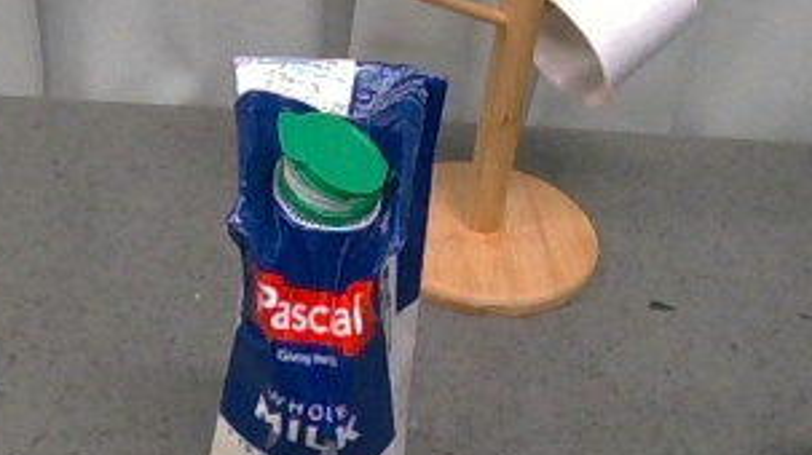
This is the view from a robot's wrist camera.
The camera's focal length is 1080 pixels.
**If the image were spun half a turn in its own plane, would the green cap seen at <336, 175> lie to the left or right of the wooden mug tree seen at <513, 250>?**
right

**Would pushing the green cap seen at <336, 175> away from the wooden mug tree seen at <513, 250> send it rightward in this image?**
no

